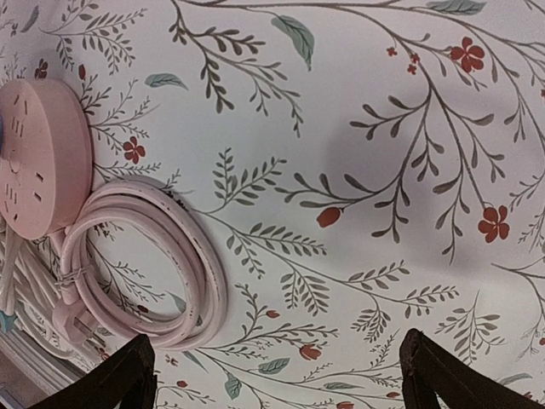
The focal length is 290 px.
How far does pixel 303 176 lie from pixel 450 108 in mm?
69

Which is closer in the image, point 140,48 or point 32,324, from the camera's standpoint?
point 140,48

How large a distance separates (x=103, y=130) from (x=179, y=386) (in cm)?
18.6

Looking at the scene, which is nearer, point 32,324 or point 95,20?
point 95,20

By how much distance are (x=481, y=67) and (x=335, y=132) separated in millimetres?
72

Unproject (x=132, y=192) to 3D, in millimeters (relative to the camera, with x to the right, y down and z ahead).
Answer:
(-73, -5, 138)

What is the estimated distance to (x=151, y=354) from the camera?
91mm

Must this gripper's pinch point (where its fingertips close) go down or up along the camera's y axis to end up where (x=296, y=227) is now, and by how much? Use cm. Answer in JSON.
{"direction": "up", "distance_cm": 4.2}

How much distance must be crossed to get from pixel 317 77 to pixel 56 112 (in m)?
0.13

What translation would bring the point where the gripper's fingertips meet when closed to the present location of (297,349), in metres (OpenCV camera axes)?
(0.012, 0.029, 0.054)

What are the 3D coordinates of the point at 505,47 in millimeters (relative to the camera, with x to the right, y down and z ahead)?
(101, -68, 86)

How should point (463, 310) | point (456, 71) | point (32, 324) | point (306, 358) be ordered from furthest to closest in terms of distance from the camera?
point (32, 324), point (306, 358), point (463, 310), point (456, 71)

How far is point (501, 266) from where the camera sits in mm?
111

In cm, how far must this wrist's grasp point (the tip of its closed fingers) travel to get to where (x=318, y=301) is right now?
4.8

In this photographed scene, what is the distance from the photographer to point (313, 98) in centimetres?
11.2

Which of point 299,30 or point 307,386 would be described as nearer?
point 299,30

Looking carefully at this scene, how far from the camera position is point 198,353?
166mm

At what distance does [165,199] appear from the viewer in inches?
5.30

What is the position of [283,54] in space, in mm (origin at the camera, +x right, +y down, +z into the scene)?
(4, -61, 110)

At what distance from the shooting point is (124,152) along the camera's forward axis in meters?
0.14

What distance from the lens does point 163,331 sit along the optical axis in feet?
0.51

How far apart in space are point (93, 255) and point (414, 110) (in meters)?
0.20

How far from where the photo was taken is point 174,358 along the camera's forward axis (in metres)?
0.17

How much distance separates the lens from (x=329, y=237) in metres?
0.13

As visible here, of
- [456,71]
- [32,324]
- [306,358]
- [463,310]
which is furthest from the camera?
[32,324]

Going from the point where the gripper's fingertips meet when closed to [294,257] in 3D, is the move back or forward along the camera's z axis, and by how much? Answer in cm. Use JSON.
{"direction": "forward", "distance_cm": 3.9}

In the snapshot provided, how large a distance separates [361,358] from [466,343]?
0.06 meters
